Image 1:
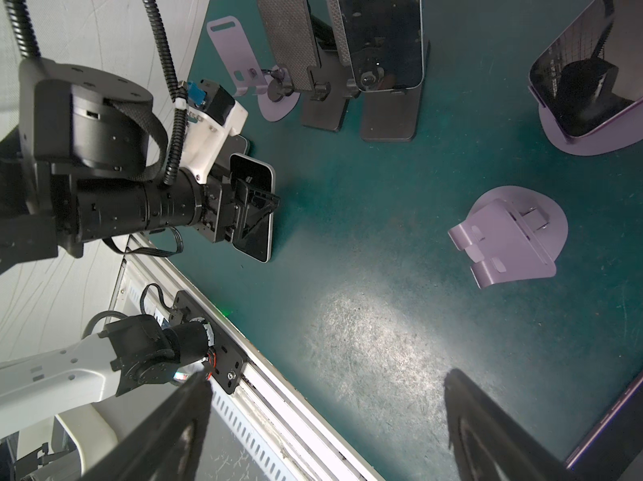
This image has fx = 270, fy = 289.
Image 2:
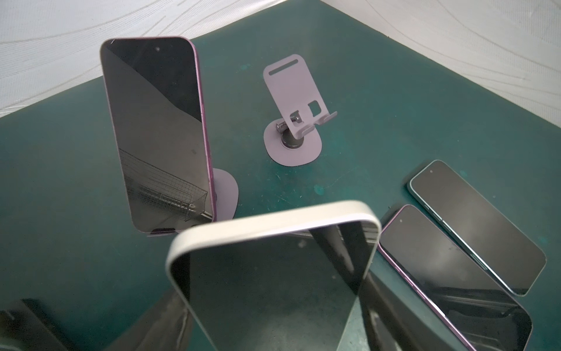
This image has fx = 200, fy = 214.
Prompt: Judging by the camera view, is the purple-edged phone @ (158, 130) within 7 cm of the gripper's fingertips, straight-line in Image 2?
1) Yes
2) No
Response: 2) No

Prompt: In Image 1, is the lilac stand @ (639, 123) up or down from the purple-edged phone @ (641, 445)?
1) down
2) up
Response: 2) up

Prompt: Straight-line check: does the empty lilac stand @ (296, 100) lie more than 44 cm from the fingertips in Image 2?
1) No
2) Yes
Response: 1) No

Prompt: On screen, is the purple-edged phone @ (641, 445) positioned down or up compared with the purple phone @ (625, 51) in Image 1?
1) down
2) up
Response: 1) down

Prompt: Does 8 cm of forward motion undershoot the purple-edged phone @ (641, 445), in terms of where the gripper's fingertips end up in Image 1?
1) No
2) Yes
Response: 1) No

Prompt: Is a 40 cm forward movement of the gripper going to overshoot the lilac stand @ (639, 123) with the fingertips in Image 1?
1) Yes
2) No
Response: 1) Yes

